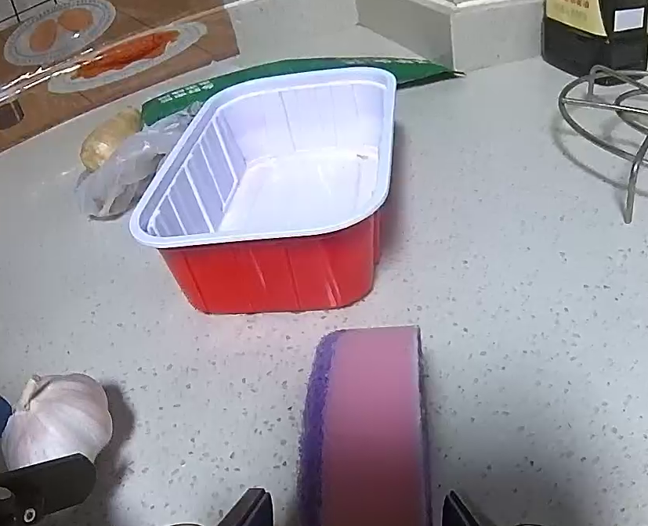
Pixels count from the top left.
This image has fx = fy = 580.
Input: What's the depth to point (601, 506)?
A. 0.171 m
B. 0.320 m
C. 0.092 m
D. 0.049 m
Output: A
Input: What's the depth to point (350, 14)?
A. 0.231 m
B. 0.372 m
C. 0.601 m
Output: C
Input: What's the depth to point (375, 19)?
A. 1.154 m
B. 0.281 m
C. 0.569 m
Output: C
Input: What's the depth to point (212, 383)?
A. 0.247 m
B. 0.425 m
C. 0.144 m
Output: A
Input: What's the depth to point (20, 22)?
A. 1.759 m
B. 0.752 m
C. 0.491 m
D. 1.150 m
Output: C
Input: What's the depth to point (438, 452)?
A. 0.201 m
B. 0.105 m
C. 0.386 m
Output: A
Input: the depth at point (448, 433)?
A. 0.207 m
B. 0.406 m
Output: A
